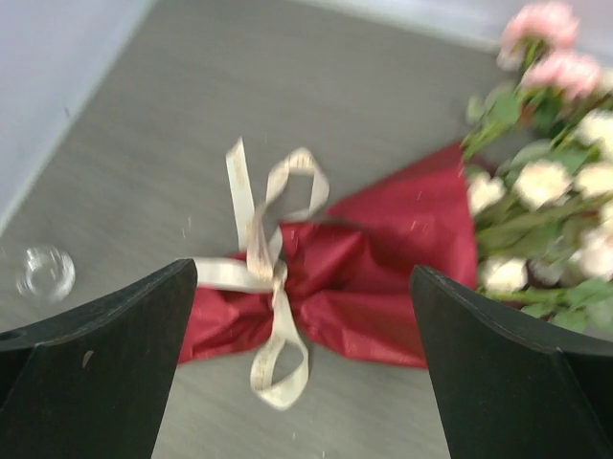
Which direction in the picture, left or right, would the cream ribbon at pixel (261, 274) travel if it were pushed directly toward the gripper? right
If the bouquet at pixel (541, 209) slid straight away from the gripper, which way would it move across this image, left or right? right
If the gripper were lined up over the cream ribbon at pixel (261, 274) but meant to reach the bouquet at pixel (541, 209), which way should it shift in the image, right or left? right
